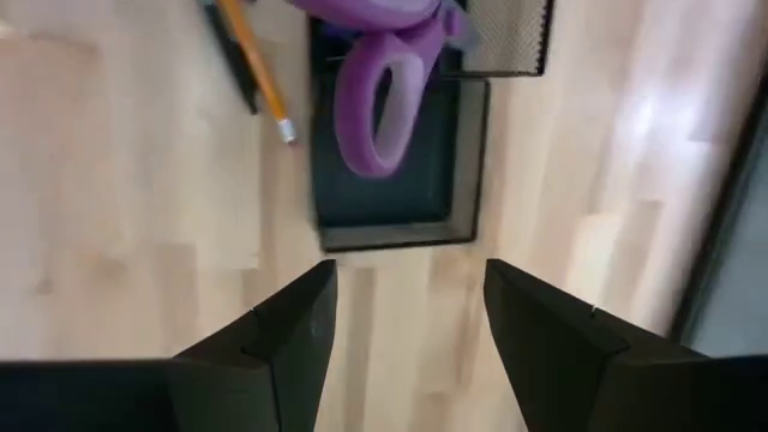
Q1. Is it an upward or downward move in the gripper's image to point at the orange pencil?
A1. up

Q2. To get my fingers lined up with the orange pencil, which way and how far do I move sideways (inches)?
A2. left: 3.8

Q3. In the approach direction, what's the distance between the fingertips and the orange pencil (inches)?
A3. 6.6

